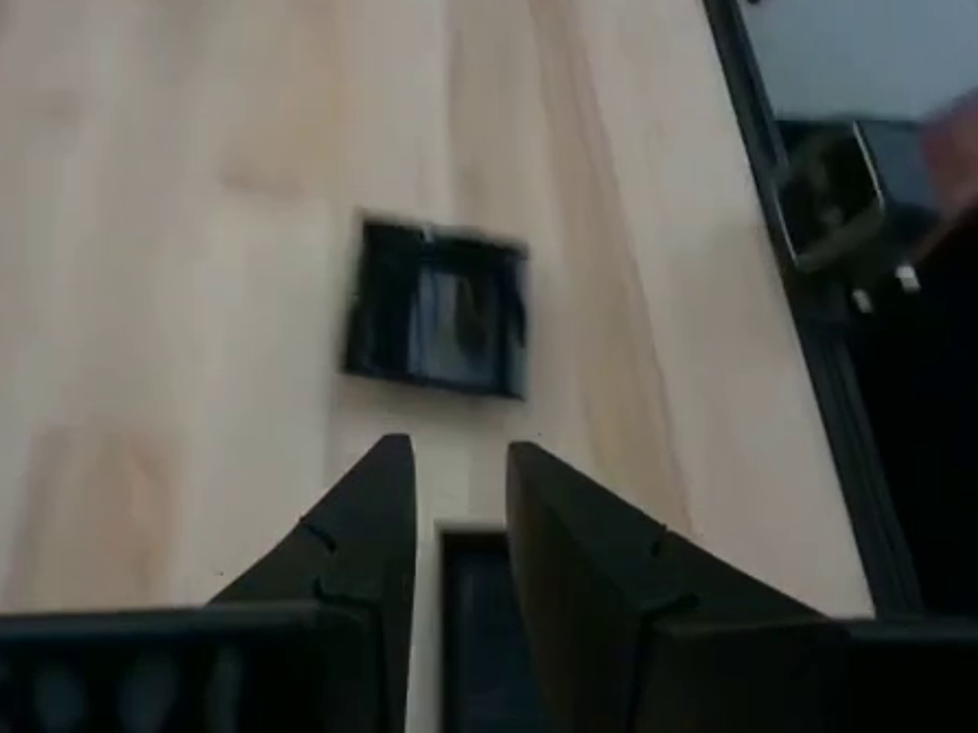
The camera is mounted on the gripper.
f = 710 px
measured depth of the small black square plate at x=434, y=335 = 23.3 centimeters
true width of the small black square plate at x=434, y=335 = 5.8 centimeters
